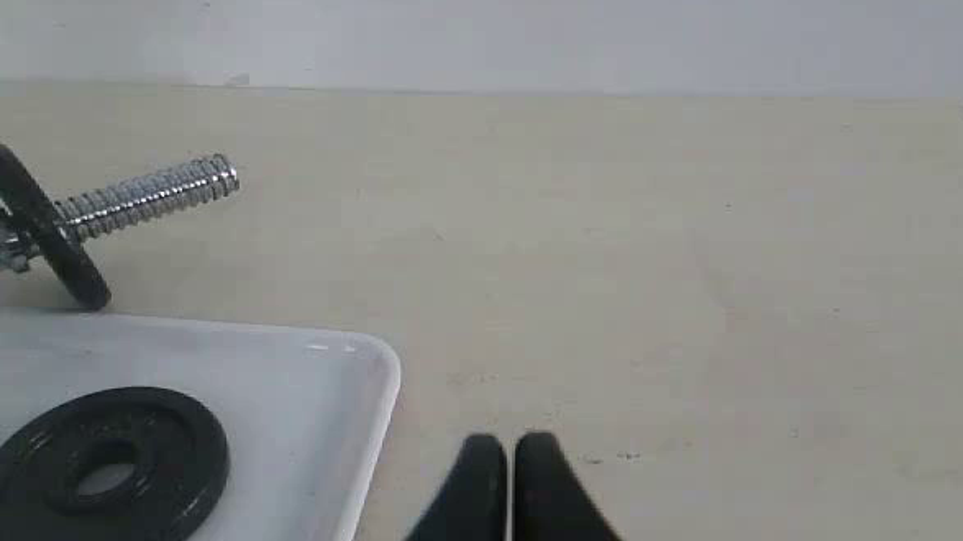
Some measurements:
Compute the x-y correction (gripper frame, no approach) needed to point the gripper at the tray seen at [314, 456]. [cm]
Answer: 8.3 cm left; 11.5 cm down
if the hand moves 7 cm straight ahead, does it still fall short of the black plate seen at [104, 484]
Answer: yes
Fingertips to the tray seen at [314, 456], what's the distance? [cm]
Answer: 23.3 cm
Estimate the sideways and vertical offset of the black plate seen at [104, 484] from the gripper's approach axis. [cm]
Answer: 16.2 cm left; 11.8 cm down
